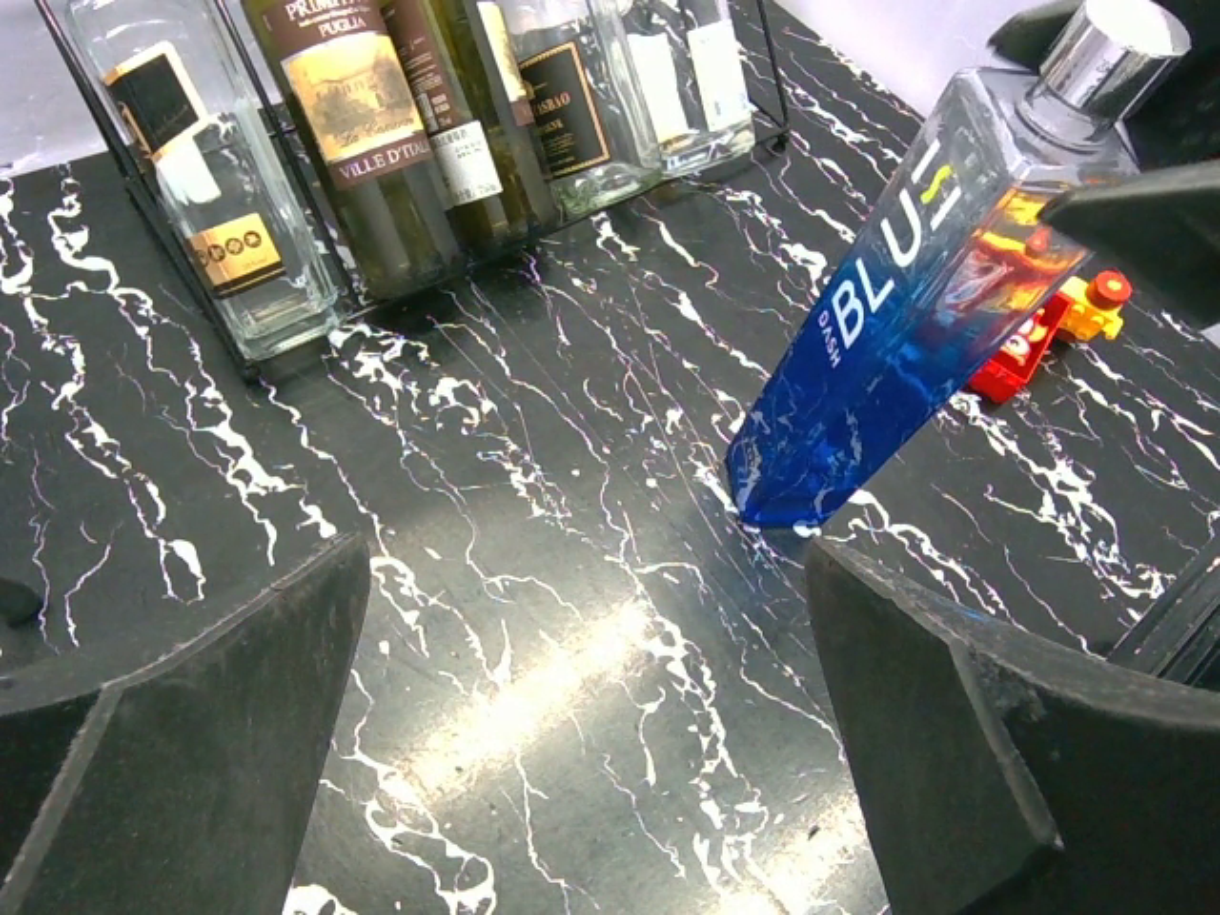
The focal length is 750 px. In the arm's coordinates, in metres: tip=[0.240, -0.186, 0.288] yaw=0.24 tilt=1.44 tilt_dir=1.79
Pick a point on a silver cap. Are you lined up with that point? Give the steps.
Silver cap: at (1112, 56)
Where the gripper would land if lowered straight down: (503, 784)
Offset right in the image ≈ 0.154 m
Offset up in the image ≈ 0.161 m
Image right, in the arm's axes = (cos(yaw), sin(yaw)) = (cos(0.24), sin(0.24)) = (0.971, 0.238)
Image up, in the arm's axes = (-sin(yaw), cos(yaw)) = (-0.238, 0.971)
Move = offset right × image right + offset up × image up = 0.154 × (0.971, 0.238) + 0.161 × (-0.238, 0.971) = (0.111, 0.193) m
Target = tip + move = (0.240, -0.186) + (0.111, 0.193) = (0.351, 0.007) m
Distance to move = √(0.111² + 0.193²) = 0.223 m
Lined up (within 0.02 m)? 0.223 ≥ 0.02, so no
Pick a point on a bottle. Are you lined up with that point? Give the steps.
Bottle: at (950, 265)
Where the gripper would land if lowered straight down: (503, 784)
Offset right in the image ≈ 0.142 m
Offset up in the image ≈ 0.148 m
Image right, in the arm's axes = (cos(yaw), sin(yaw)) = (cos(0.24), sin(0.24)) = (0.971, 0.238)
Image up, in the arm's axes = (-sin(yaw), cos(yaw)) = (-0.238, 0.971)
Move = offset right × image right + offset up × image up = 0.142 × (0.971, 0.238) + 0.148 × (-0.238, 0.971) = (0.103, 0.178) m
Target = tip + move = (0.240, -0.186) + (0.103, 0.178) = (0.343, -0.008) m
Distance to move = √(0.103² + 0.178²) = 0.206 m
Lined up (within 0.02 m)? 0.206 ≥ 0.02, so no
